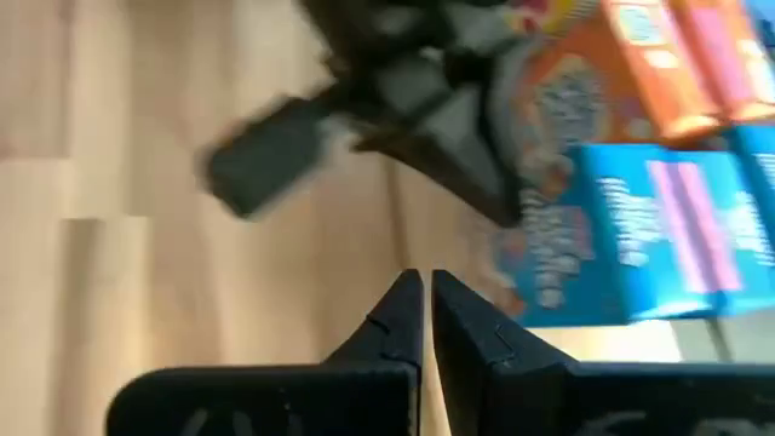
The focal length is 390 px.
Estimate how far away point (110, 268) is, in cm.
23.6
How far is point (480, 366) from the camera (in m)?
0.062
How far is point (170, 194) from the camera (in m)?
0.258
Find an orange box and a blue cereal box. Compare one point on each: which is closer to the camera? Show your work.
Orange box: at (715, 22), depth ≈ 20.1 cm
Blue cereal box: at (601, 260), depth ≈ 15.1 cm
Depths: 15.1 < 20.1
Answer: blue cereal box
